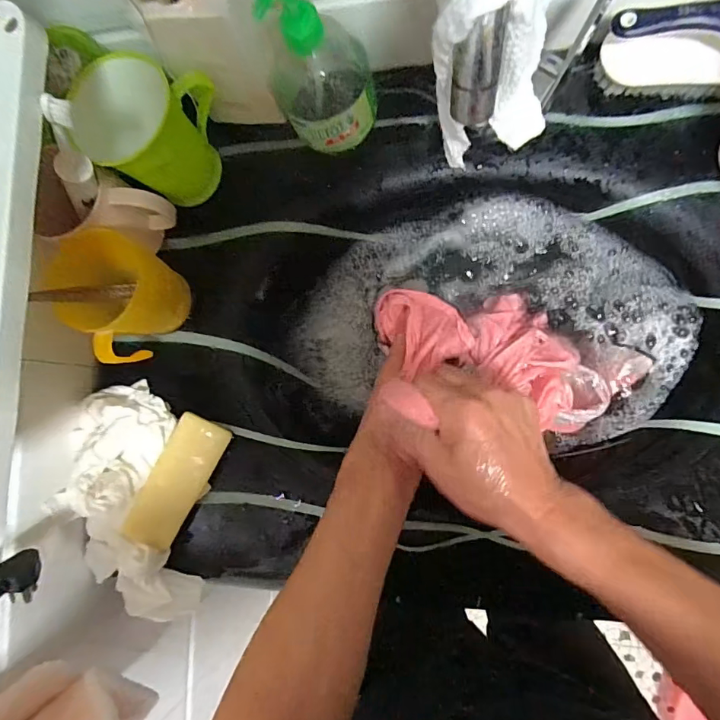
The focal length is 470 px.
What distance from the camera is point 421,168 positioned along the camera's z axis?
1.588ft

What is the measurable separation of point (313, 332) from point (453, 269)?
0.164m

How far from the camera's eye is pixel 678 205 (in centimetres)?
42.0

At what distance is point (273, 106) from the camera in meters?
0.450

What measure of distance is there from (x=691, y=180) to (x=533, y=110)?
0.798 feet

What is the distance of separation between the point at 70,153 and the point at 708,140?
52.7 cm

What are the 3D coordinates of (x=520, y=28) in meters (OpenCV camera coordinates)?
(0.076, -0.156, 0.222)

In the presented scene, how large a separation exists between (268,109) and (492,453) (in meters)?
0.377

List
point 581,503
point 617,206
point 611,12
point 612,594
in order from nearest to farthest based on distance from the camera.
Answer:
point 612,594 < point 581,503 < point 611,12 < point 617,206

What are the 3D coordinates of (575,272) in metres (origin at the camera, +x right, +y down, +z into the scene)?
(0.211, -0.085, 0.463)

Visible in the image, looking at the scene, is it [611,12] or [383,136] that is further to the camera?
[383,136]

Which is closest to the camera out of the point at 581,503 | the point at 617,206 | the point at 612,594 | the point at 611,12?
the point at 612,594

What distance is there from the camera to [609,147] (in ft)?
1.408

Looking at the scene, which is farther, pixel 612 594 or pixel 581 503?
pixel 581 503

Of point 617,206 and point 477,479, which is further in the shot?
point 617,206

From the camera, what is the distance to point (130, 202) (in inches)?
16.81

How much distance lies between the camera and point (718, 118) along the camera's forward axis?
411 mm

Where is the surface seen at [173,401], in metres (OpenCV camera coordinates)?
(-0.190, 0.042, 0.483)

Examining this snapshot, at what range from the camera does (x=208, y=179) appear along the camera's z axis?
0.482 meters

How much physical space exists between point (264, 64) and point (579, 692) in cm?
61.3

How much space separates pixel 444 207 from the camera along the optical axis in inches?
19.39

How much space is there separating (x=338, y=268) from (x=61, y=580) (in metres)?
0.411

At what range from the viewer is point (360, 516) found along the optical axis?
0.353 meters
